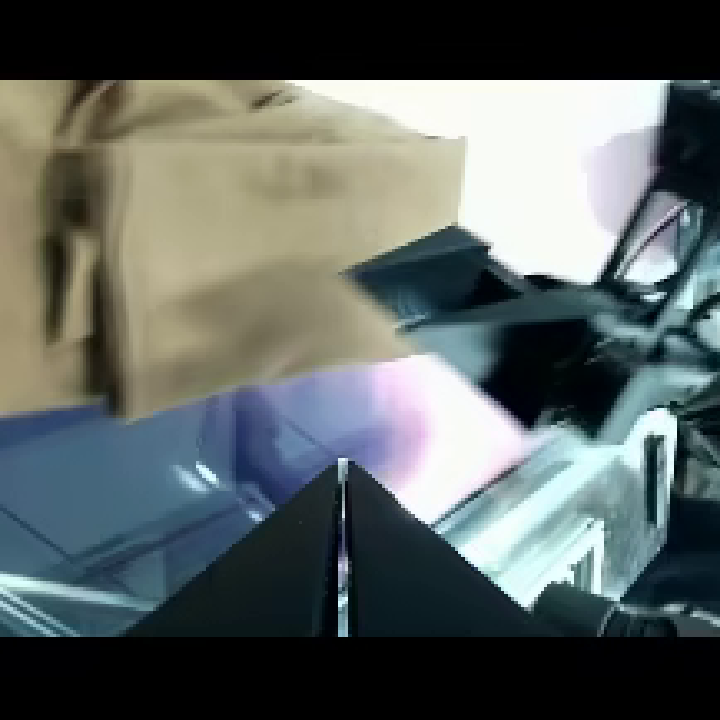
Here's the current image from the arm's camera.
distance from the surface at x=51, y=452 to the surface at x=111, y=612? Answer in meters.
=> 0.097 meters
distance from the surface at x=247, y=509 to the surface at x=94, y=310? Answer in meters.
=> 0.168 meters
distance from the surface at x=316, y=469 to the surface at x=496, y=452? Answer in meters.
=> 0.280 meters
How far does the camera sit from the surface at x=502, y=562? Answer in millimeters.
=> 792 millimeters
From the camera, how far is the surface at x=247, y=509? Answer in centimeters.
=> 47.5 centimeters
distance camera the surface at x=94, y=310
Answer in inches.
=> 14.3 inches
